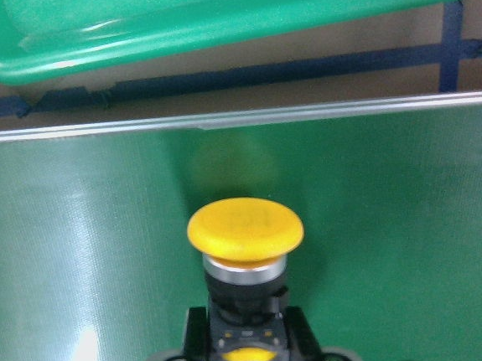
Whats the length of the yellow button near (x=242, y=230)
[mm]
Around 41 mm
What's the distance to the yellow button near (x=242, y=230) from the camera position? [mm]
Around 135 mm
